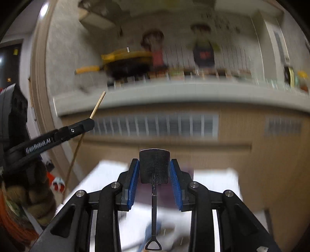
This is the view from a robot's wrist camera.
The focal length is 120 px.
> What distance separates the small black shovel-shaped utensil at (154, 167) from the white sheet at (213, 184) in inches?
13.4
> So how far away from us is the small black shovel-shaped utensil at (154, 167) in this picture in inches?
4.7
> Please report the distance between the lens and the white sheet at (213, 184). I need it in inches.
13.7
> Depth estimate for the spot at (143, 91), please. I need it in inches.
13.6
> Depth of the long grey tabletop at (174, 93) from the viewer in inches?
12.7
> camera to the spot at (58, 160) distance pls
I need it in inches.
20.8
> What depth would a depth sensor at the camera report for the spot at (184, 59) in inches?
29.8
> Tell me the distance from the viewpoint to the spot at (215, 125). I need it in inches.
13.6
